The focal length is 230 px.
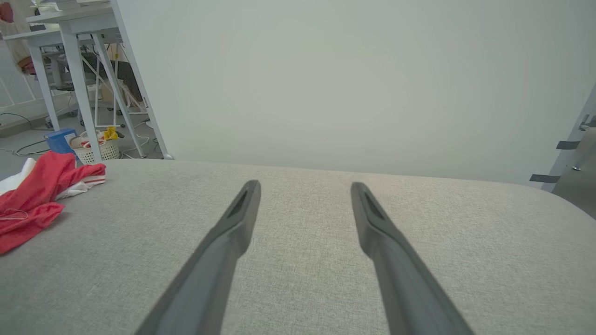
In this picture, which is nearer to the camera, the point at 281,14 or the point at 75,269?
the point at 75,269

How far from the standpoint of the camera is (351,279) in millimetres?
240

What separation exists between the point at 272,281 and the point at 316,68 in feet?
1.625

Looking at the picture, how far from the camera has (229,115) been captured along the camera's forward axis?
2.301ft

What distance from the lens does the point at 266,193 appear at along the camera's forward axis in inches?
15.26

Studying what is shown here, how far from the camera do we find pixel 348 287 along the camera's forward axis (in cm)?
23.2

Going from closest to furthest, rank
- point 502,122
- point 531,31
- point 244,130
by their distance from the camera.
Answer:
point 531,31 → point 502,122 → point 244,130

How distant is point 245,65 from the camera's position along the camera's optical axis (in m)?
0.611

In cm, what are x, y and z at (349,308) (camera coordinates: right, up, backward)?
(5.0, -13.5, -21.5)

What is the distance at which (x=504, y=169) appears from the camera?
0.560m

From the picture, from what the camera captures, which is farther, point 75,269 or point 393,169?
point 393,169

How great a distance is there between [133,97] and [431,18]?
2752mm

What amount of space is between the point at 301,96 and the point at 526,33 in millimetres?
487

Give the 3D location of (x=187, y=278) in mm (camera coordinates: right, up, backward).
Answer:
(-30, -31, -62)

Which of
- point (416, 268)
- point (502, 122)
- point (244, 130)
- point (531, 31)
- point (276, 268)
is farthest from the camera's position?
point (244, 130)

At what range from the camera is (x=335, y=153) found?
0.661 m

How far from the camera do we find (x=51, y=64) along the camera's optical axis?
187.0 cm

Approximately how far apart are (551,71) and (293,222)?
61.4cm

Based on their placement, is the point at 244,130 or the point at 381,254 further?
the point at 244,130

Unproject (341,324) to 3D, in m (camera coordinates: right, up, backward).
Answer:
(0.040, -0.142, -0.203)

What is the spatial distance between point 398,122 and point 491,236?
35.1 cm

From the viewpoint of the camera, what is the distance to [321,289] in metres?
0.233

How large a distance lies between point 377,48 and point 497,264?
1.511 ft
